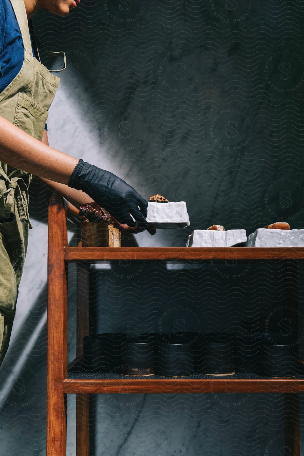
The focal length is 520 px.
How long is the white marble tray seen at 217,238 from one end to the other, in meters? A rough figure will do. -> 0.12m
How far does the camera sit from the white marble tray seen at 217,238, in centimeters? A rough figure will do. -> 108cm
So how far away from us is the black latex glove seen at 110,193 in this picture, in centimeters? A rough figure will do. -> 102cm
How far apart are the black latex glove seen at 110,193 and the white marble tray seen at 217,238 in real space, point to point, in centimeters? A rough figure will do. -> 24cm
